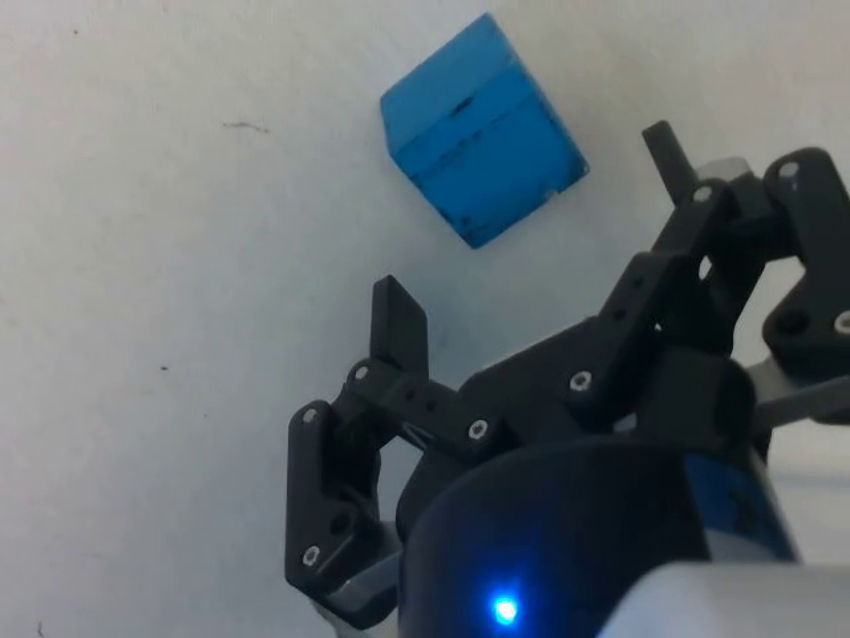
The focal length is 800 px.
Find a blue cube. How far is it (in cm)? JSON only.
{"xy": [476, 136], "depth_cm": 26.0}
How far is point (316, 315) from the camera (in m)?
0.36
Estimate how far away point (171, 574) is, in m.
0.46
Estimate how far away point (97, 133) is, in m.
0.30
